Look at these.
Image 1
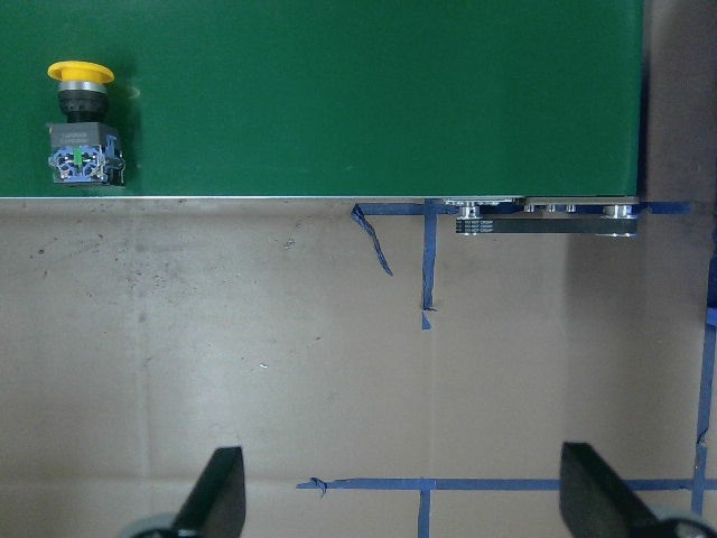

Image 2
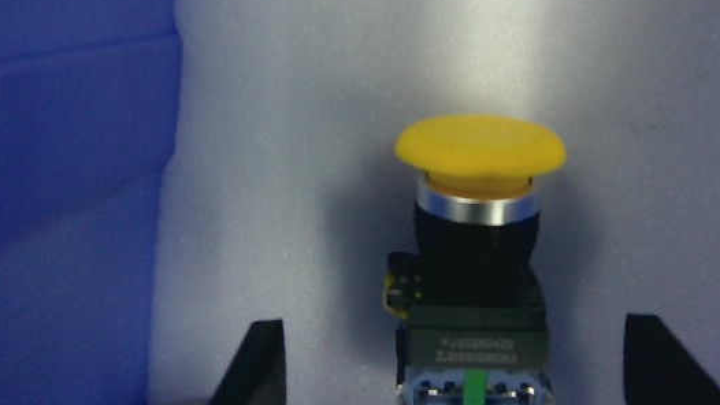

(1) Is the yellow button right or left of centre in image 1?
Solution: left
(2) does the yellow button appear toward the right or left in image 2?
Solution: right
